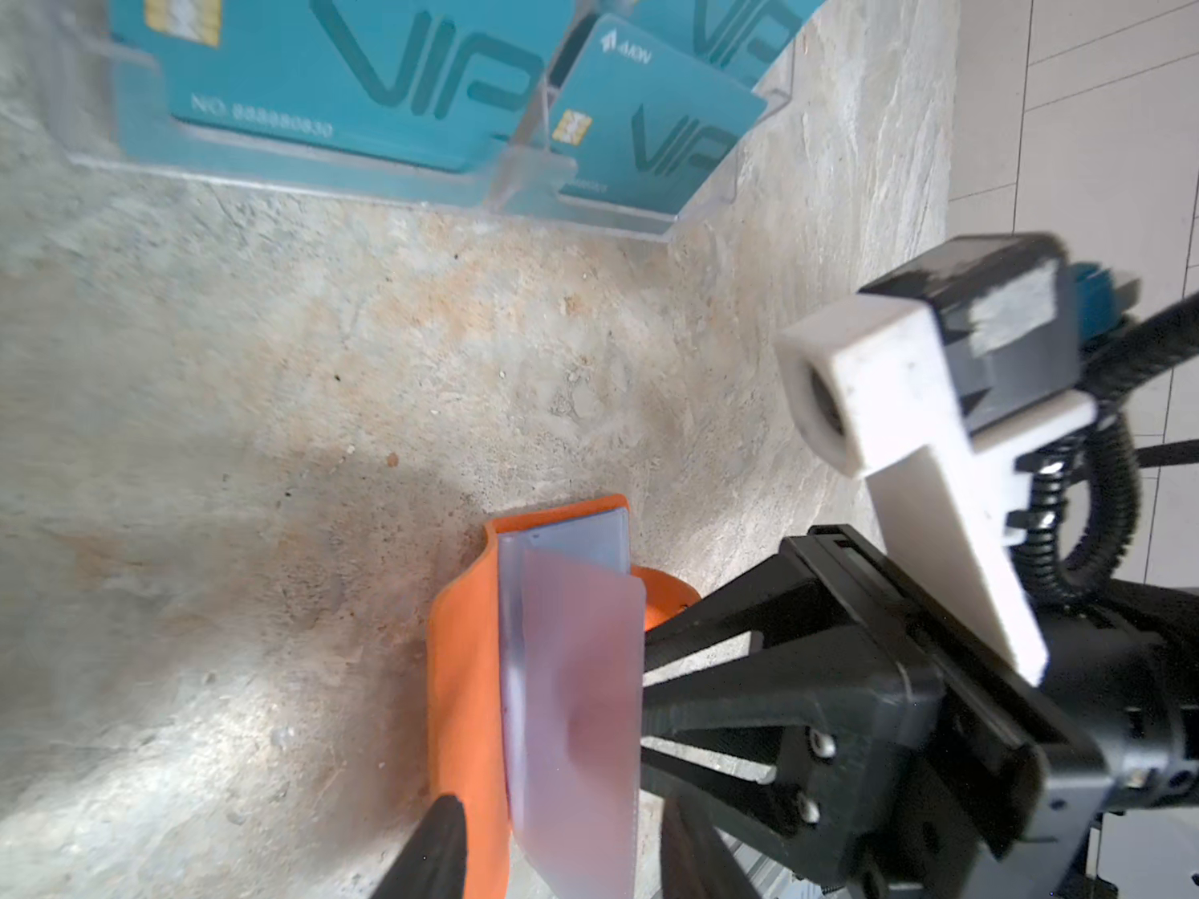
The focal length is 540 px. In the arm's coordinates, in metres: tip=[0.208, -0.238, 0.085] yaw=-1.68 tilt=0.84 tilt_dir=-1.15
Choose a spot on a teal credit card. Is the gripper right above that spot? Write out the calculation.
Teal credit card: pixel (650, 118)
Where the gripper would land: (355, 690)
Error right in the picture ~ 0.077 m
Error up in the picture ~ 0.157 m
Picture right, in the arm's axes = (cos(yaw), sin(yaw)) = (cos(-1.68), sin(-1.68)) = (-0.109, -0.994)
Picture up, in the arm's axes = (-sin(yaw), cos(yaw)) = (0.994, -0.109)
Move = error right * picture right + error up * picture up = 0.077 * (-0.109, -0.994) + 0.157 * (0.994, -0.109) = (0.148, -0.094) m
Target = tip + move = (0.208, -0.238) + (0.148, -0.094) = (0.356, -0.332) m
Length of the move = sqrt(0.148**2 + (-0.094)**2) = 0.175 m
Lined up (within 0.02 m)? 0.175 >= 0.02, so no
